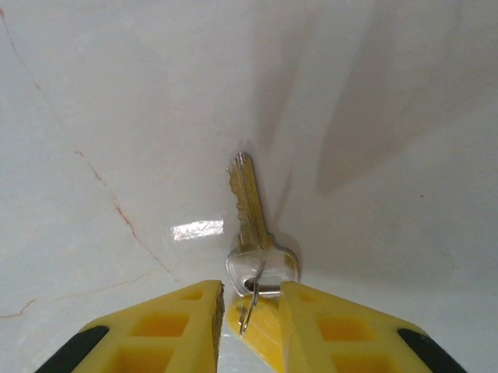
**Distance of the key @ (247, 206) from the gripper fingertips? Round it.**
3 cm

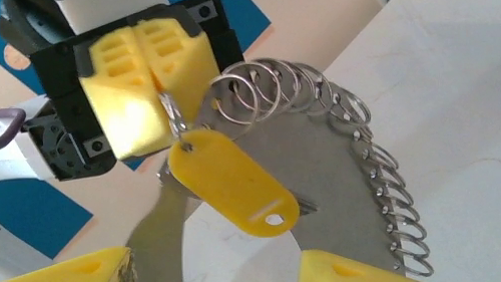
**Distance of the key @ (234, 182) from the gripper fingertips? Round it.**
3 cm

